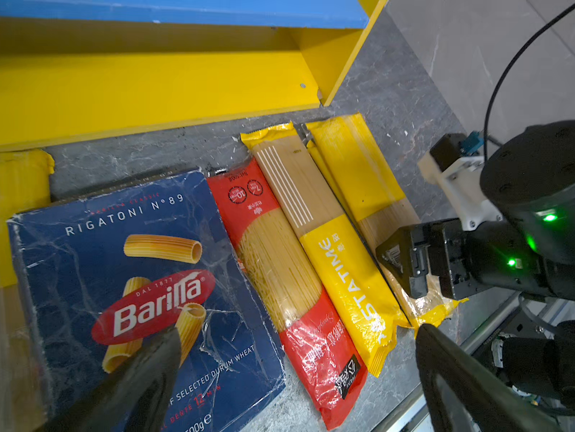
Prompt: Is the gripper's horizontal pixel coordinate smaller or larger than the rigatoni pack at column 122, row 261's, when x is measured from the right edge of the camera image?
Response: Smaller.

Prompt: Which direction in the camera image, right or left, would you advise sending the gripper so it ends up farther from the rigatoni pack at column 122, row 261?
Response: Right.

